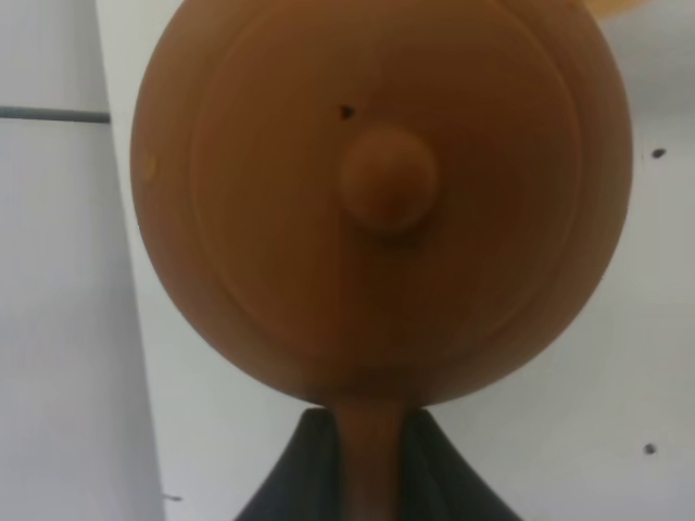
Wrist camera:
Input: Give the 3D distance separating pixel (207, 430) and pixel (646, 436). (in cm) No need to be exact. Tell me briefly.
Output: The distance of pixel (207, 430) from pixel (646, 436) is about 15 centimeters.
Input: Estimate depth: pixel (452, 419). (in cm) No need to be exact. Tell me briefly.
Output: The camera is separated from pixel (452, 419) by 24 centimeters.
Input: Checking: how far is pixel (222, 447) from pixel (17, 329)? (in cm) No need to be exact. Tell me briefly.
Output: The distance separating pixel (222, 447) and pixel (17, 329) is roughly 10 centimeters.
